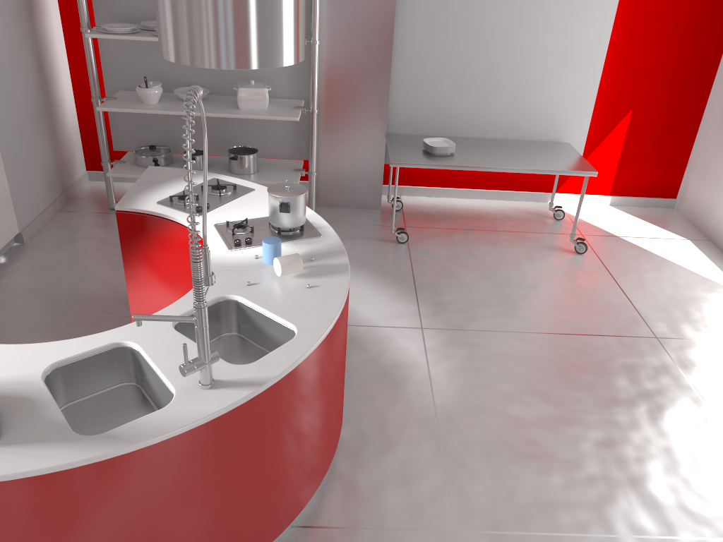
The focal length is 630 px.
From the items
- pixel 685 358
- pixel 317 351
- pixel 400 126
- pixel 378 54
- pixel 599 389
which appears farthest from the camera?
pixel 400 126

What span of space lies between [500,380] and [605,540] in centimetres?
106

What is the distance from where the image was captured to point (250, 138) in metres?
5.28

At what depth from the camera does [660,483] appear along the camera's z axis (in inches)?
115

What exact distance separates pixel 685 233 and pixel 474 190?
1.85m

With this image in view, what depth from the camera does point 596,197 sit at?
587 cm

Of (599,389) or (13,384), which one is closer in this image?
(13,384)

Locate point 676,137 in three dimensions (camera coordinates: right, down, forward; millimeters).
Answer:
(2818, -1199, 5610)

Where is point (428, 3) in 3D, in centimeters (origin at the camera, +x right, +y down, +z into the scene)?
(51, -204, 478)

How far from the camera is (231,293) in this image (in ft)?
8.23

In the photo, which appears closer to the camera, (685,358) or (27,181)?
(685,358)

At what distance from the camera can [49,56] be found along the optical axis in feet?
16.1

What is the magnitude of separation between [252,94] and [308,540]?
3.27m

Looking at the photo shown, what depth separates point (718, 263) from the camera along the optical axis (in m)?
4.96

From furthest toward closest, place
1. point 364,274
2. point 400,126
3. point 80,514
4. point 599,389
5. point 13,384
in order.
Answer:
point 400,126
point 364,274
point 599,389
point 13,384
point 80,514

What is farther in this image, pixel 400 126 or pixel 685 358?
pixel 400 126

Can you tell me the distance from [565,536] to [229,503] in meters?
1.44

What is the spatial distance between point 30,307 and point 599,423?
341cm

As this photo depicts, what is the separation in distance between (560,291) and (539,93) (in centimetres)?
174

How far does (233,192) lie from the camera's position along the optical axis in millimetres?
3407

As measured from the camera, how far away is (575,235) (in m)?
4.96

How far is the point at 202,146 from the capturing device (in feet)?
17.4

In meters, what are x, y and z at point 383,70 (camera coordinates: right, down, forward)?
(0.17, -1.59, 4.94)
